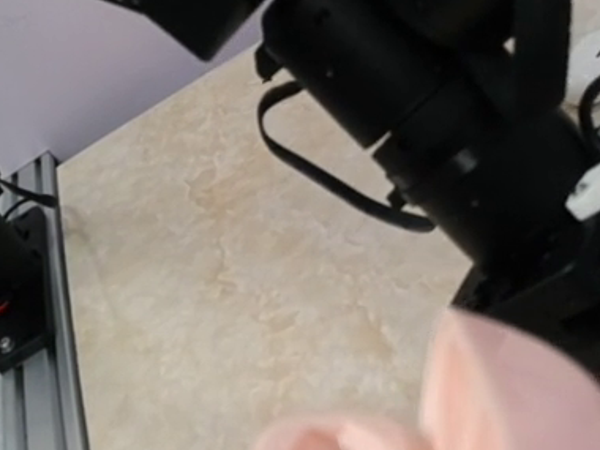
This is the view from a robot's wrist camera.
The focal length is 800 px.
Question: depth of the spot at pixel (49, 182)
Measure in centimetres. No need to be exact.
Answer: 79 centimetres or so.

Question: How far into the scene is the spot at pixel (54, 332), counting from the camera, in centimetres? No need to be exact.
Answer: 58 centimetres, roughly.

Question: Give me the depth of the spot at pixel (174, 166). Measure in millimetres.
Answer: 687 millimetres or so.

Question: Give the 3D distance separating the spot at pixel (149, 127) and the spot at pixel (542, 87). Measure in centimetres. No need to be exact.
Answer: I'd say 61 centimetres.

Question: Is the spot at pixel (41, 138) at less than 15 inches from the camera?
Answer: no

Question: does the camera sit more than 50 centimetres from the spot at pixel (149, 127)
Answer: yes

